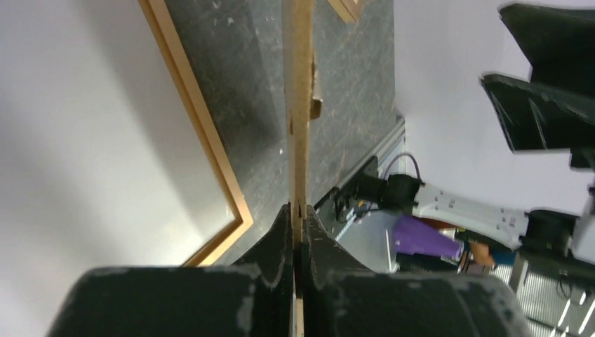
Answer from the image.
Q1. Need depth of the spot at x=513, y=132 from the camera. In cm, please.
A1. About 25.4 centimetres.

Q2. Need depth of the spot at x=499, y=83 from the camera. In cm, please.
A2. 22.4 centimetres or so.

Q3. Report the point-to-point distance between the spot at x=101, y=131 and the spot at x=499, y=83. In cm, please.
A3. It comes to 34.0 centimetres.

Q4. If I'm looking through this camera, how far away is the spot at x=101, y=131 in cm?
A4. Looks like 28.2 centimetres.

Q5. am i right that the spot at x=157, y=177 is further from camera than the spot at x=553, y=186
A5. no

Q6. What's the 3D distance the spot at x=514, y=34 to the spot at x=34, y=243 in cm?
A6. Around 45.0 centimetres.

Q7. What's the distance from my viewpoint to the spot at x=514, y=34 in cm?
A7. 25.9 centimetres or so.

